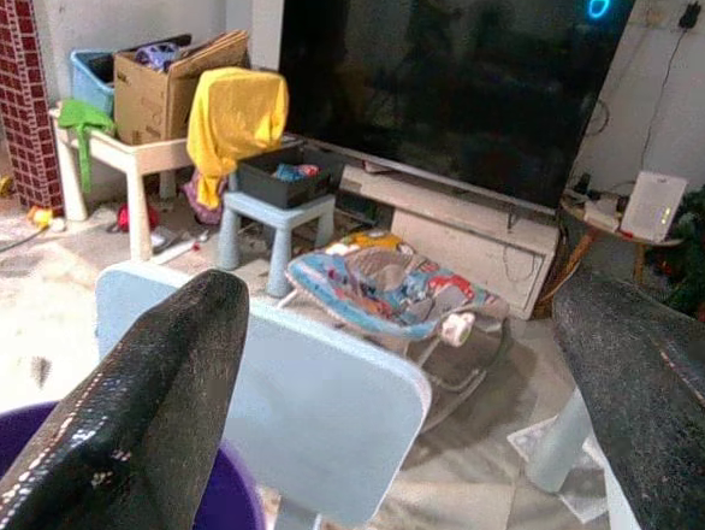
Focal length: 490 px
- the spot at (267, 370) distance to camera: 489 mm.
- the spot at (687, 476) z-depth: 64 mm.
- camera-to-spot at (564, 427) distance: 1036 mm.
- the spot at (197, 460) vs the spot at (217, 201) nearer: The spot at (197, 460).
- the spot at (629, 464) depth (from camera): 77 mm.
- the spot at (379, 355) observed depth: 455 mm.
